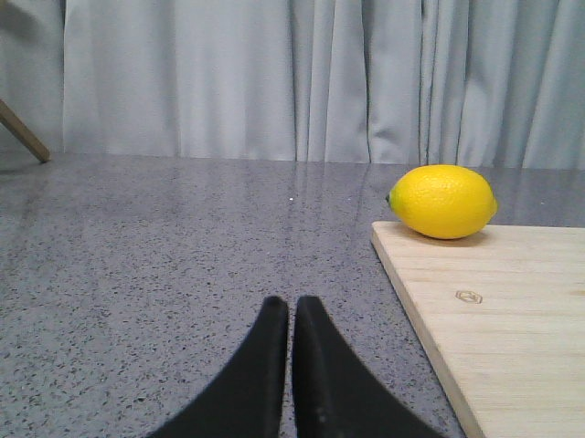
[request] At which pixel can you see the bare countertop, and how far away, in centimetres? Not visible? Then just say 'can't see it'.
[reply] 183,256, 38.6 cm
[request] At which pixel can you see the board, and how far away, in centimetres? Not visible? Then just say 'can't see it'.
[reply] 494,309, 29.3 cm
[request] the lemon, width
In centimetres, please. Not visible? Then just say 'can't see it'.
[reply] It's about 8.9 cm across.
